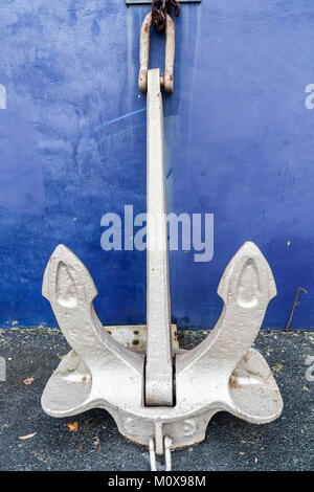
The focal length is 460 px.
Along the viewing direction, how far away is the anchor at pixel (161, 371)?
1674 mm

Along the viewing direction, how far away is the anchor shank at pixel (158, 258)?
1696 mm

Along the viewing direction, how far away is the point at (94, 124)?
2180 mm

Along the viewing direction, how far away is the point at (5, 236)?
2361 mm

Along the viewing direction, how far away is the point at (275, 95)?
2132 mm

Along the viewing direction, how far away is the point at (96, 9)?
2037 mm

